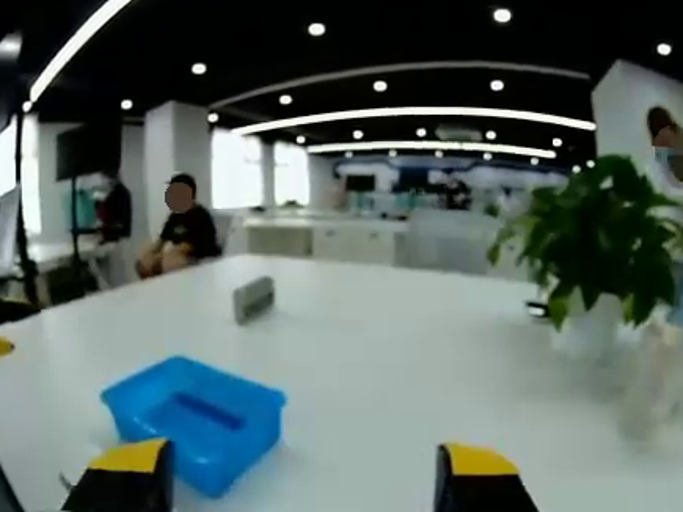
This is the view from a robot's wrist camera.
The spot at pixel (46,173) vs the spot at pixel (454,267): how much deeper into the scene is the first?
(A) 0.55 m
(B) 1.19 m
=> B
I want to know how far the spot at pixel (280,203) is from the camera.
(A) 10.29 m
(B) 5.34 m
=> B
Could you estimate how far the spot at pixel (390,179) is from the camera?
(A) 11.26 m
(B) 5.20 m
(C) 52.76 m
(D) 24.38 m
=> B
How far is the spot at pixel (407,423) from where the picture was taken?
(A) 0.34 m
(B) 0.07 m
(C) 0.15 m
=> A
What's the length of the vector from the spot at pixel (390,179) to the spot at pixel (454,267)?
(A) 1.45 m
(B) 2.35 m
(C) 3.82 m
(D) 6.22 m
=> C
